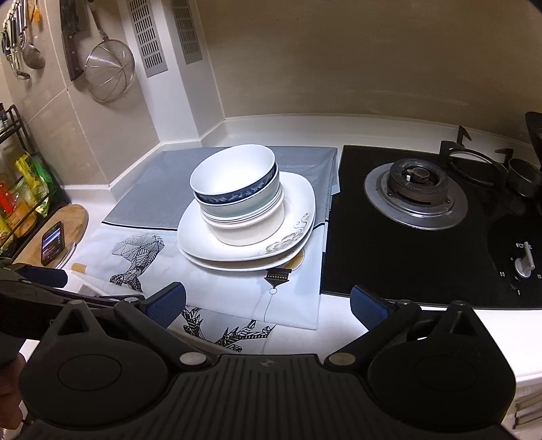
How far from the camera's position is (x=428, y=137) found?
0.545m

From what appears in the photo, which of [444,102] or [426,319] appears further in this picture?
[444,102]

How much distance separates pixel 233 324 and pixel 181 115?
0.572 meters

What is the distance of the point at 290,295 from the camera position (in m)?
0.324

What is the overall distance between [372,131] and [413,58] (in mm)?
245

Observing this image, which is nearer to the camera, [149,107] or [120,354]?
[120,354]

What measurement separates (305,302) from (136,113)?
0.666 metres

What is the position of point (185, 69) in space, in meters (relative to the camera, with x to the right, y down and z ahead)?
(-0.217, -0.422, 0.553)

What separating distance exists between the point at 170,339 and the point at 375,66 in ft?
2.290

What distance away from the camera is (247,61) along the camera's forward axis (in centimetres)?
59.3

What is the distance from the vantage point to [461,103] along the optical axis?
1.531 feet

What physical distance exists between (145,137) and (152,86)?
15.9 cm

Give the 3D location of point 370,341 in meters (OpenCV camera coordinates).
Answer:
(0.031, 0.034, 0.065)

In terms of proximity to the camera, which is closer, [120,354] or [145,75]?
[120,354]

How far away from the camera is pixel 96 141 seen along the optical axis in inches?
19.72

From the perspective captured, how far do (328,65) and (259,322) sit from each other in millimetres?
618

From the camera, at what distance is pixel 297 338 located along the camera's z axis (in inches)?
10.92

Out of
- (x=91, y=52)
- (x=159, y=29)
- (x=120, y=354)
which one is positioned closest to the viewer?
(x=120, y=354)

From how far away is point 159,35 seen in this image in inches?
18.37

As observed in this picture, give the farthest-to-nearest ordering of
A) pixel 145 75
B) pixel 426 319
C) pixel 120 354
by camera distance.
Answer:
pixel 145 75 → pixel 426 319 → pixel 120 354

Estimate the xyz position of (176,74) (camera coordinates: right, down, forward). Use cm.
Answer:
(-23.4, -39.7, 54.1)

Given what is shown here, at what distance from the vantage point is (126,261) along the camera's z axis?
412 mm

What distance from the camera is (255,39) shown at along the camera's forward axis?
0.543m
